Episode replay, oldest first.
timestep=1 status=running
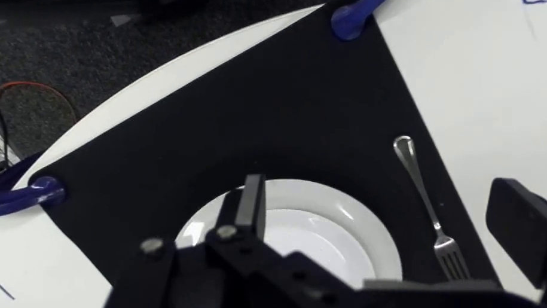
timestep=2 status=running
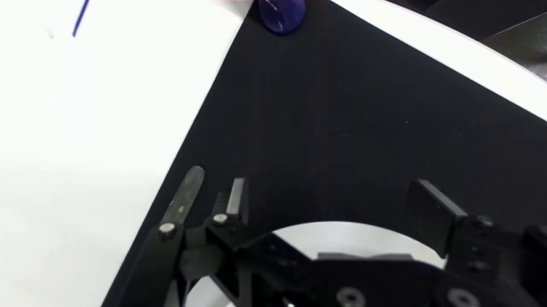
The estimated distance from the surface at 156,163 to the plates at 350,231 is 0.145 m.
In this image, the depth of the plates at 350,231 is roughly 0.194 m.
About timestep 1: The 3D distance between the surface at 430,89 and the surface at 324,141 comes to 0.110 m.
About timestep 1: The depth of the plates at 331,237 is 0.410 m.
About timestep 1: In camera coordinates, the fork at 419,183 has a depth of 0.406 m.
